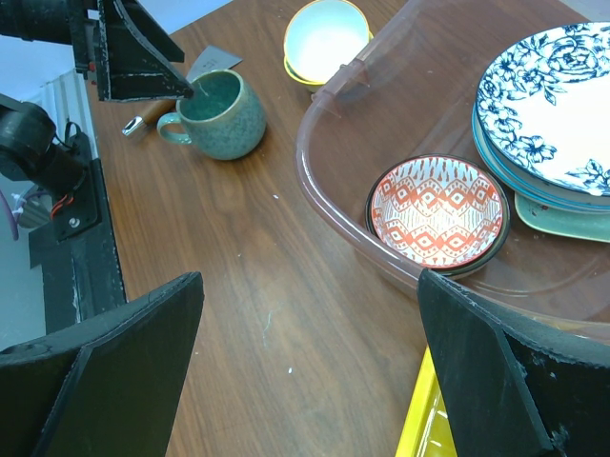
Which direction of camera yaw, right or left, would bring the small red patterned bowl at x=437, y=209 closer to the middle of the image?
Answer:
right
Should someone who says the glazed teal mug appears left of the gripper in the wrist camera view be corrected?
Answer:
no
